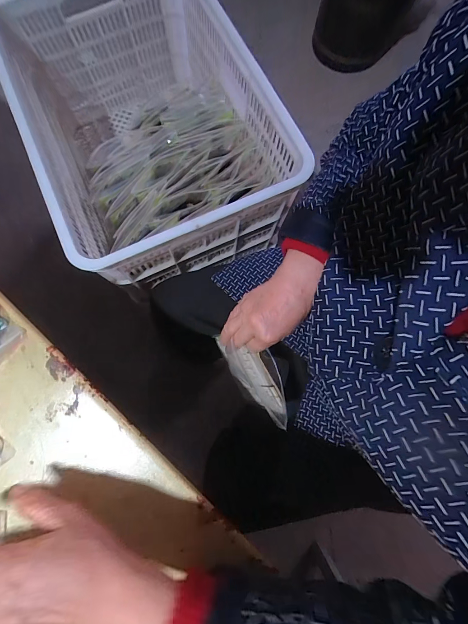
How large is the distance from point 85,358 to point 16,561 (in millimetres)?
766

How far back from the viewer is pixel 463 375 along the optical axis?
0.622 feet

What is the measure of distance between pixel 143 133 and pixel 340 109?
115.8 centimetres

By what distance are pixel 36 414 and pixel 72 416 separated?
0.126 ft

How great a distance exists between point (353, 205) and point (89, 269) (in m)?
0.37

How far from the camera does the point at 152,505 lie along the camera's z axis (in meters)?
0.32

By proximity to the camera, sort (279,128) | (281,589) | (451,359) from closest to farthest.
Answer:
(451,359)
(281,589)
(279,128)

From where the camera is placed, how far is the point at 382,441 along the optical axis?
0.744 feet

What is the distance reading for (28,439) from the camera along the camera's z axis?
309 mm

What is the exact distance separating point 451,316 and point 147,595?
0.28 meters

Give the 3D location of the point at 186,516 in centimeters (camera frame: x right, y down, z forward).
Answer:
(-5.1, 21.0, 32.3)

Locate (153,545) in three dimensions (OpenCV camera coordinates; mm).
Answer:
(-80, 226, 304)

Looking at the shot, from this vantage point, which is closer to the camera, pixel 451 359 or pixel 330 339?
pixel 451 359

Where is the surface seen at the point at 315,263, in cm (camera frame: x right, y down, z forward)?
(9.8, -6.0, 36.4)

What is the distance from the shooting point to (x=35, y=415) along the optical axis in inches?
12.30

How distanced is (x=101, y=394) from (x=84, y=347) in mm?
694

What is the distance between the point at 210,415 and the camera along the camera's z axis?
100.6 centimetres

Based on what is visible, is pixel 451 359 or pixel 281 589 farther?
pixel 281 589

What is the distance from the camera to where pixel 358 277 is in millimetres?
257

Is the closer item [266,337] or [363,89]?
[266,337]

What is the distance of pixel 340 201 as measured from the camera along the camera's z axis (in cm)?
35.8

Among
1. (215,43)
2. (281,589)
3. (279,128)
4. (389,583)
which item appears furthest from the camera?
(215,43)

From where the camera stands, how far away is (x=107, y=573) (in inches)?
8.91
